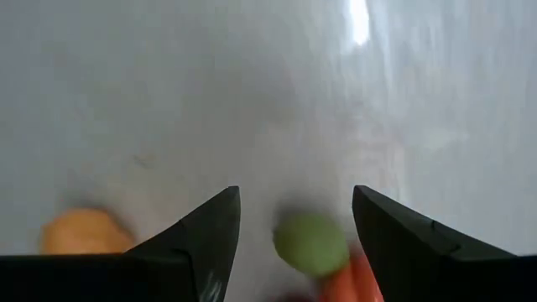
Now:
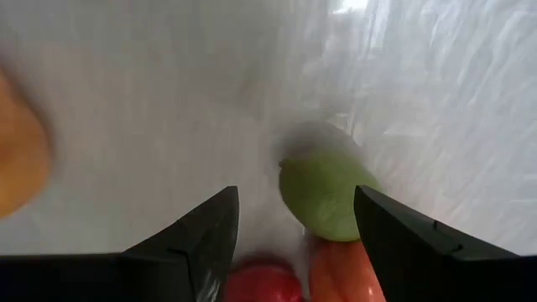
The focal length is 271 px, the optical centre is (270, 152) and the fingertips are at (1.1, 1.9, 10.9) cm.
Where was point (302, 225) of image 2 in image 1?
[302, 273]
